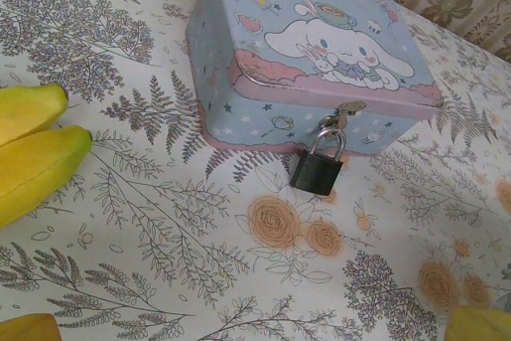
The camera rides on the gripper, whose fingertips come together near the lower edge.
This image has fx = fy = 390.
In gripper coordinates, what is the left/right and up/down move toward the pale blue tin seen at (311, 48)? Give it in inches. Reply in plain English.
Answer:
In the gripper's frame, pointing the fingers straight at the pale blue tin seen at (311, 48) calls for a shift of 1.7 in right and 1.7 in up.
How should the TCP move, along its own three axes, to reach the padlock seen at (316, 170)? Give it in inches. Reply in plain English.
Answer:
Using the gripper's own axes, the move from the fingertips to the padlock seen at (316, 170) is 1.9 in right, 1.6 in down and 7.5 in forward.
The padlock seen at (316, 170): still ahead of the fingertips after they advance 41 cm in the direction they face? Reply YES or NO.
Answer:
NO
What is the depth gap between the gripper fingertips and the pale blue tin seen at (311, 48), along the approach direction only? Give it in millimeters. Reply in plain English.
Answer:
Only counting the approach direction, the pale blue tin seen at (311, 48) is forward of the fingertip plane by 204 mm.
